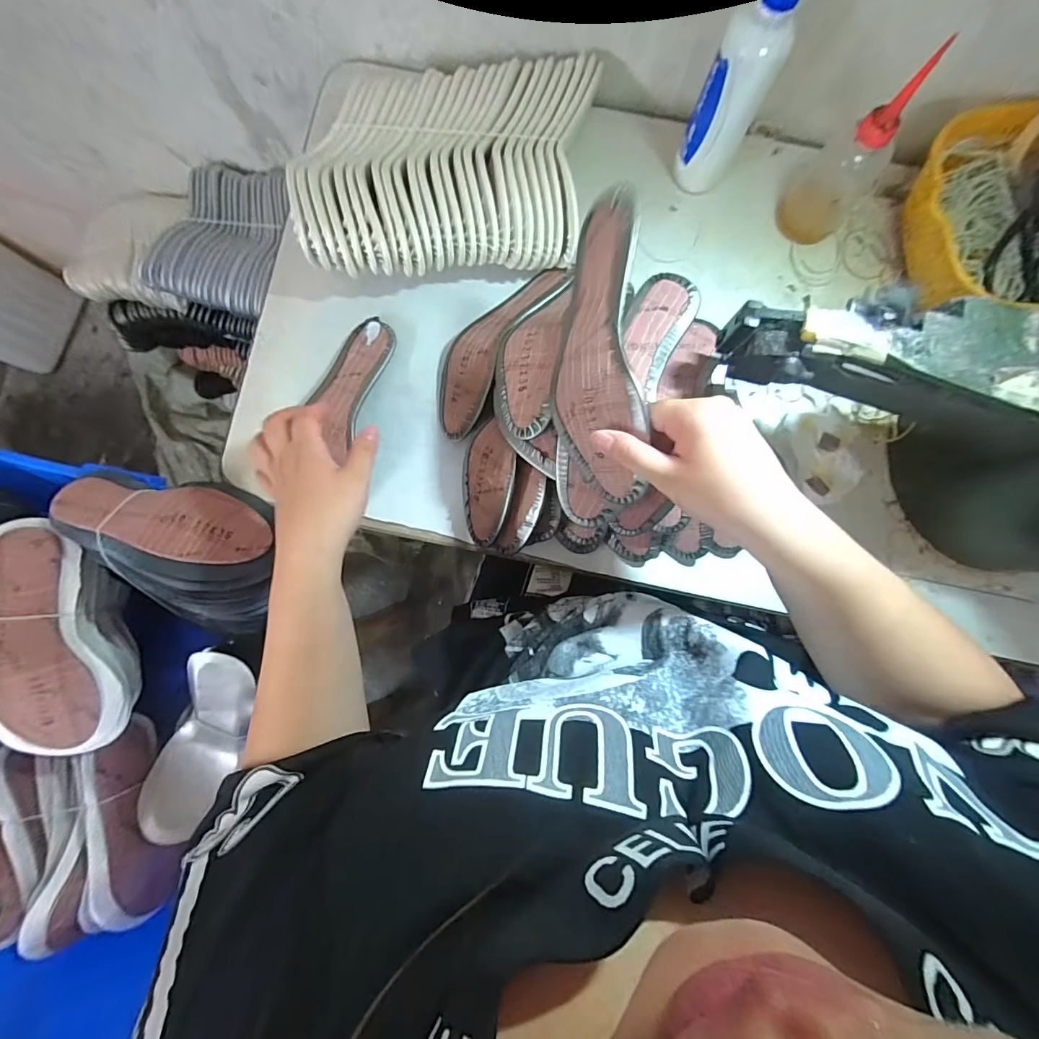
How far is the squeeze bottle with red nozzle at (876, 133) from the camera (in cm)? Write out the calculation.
Edge pixels: (956, 34), (787, 237)
Physical size ≈ 24.9 cm
Apparent size = √((956 − 787)² + (237 − 34)²) = 264 px
Focal length ≈ 450 px
Depth = focal length × physical size / apparent size = 450 × 24.9 / 264 = 42.4 cm
